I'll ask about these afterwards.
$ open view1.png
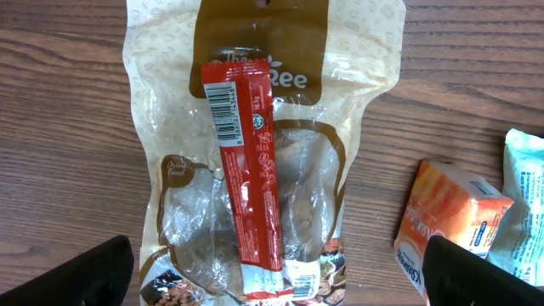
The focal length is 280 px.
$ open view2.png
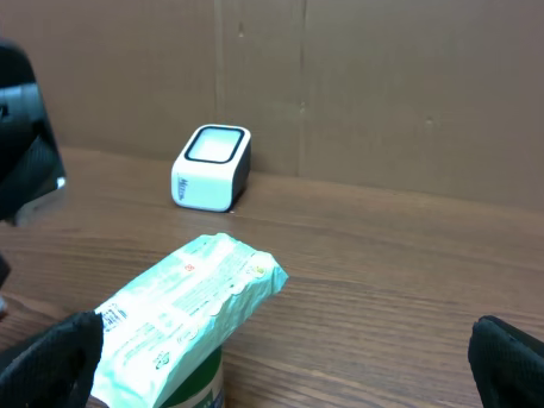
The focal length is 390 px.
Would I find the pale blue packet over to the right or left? left
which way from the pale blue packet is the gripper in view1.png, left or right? left
